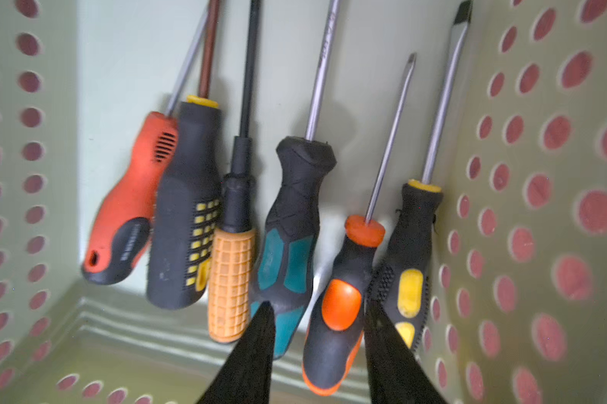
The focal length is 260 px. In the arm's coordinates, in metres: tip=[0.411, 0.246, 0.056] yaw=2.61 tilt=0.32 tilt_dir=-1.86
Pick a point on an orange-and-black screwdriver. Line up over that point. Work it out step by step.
Orange-and-black screwdriver: at (123, 222)
Going straight down, the gripper lands at: (331, 277)
Gap right in the picture ≈ -0.099 m
Gap up in the picture ≈ 0.022 m
Picture right, in the arm's axes = (cos(yaw), sin(yaw)) = (cos(2.61), sin(2.61)) = (-0.862, 0.507)
Picture up, in the arm's axes = (-sin(yaw), cos(yaw)) = (-0.507, -0.862)
Move = gap right · picture right + gap up · picture up = -0.099 · (-0.862, 0.507) + 0.022 · (-0.507, -0.862) = (0.074, -0.069) m
New position = tip + move = (0.411, 0.246) + (0.074, -0.069) = (0.485, 0.177) m
Distance to move = √(0.074² + (-0.069)²) = 0.101 m
Lined up already (within 0.02 m)? 0.101 ≥ 0.02, so no
